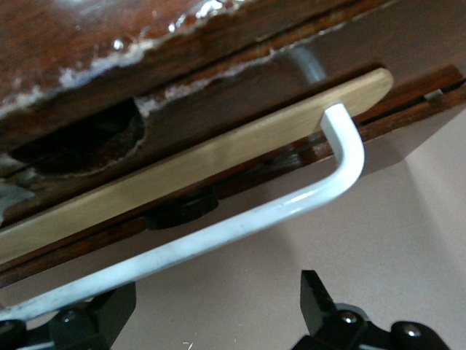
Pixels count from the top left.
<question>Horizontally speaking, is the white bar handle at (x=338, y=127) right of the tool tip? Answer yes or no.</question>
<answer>yes</answer>
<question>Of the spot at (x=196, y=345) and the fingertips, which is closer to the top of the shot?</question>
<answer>the fingertips</answer>
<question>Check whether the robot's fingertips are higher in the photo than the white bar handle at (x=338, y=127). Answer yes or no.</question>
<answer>no</answer>
